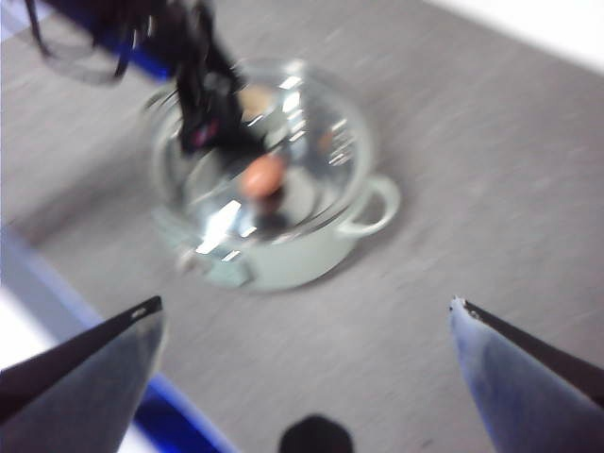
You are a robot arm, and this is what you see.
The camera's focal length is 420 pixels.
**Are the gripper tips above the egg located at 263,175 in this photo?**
no

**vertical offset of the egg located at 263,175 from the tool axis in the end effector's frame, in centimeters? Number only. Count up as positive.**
-5

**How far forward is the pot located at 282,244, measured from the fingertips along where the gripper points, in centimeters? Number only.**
24

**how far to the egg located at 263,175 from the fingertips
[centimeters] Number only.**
36

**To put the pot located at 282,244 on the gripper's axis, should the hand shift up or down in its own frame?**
down

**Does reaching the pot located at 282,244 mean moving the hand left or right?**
left

